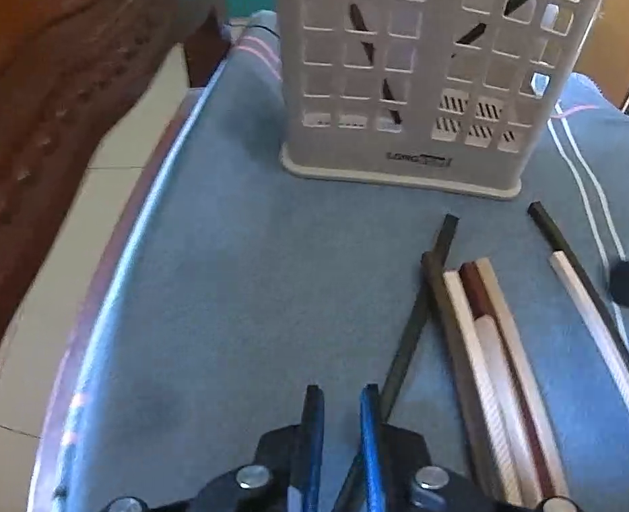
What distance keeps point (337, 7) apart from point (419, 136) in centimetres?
8.0

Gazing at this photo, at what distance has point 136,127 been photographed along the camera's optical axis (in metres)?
0.980

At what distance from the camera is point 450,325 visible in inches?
6.28

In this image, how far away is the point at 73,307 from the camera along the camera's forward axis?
680 mm

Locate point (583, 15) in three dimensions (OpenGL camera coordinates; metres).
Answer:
(0.113, 0.109, -0.129)

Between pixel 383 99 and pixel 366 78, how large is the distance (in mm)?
14

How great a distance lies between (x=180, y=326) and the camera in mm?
153

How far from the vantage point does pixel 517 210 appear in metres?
0.211

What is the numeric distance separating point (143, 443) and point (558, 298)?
19.1cm

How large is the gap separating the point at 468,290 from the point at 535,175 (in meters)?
0.112

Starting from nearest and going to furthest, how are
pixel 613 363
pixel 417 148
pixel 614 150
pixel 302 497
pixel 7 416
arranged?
pixel 302 497 → pixel 613 363 → pixel 417 148 → pixel 614 150 → pixel 7 416

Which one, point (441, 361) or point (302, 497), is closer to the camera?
point (302, 497)

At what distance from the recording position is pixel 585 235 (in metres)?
0.200

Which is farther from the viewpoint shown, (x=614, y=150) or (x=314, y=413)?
(x=614, y=150)

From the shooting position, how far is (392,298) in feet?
0.565

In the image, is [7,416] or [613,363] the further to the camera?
[7,416]

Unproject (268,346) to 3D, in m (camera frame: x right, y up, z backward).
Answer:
(-0.018, -0.034, -0.155)

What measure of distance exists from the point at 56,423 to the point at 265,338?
0.299 ft

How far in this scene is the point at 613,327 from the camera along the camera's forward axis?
0.534 ft

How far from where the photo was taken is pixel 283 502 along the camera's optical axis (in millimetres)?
71

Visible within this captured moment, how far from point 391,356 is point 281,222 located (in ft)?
0.270

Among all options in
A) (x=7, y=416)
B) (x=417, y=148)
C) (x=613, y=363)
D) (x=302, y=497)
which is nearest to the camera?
(x=302, y=497)

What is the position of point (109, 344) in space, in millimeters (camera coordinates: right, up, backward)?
(-80, -32, -144)
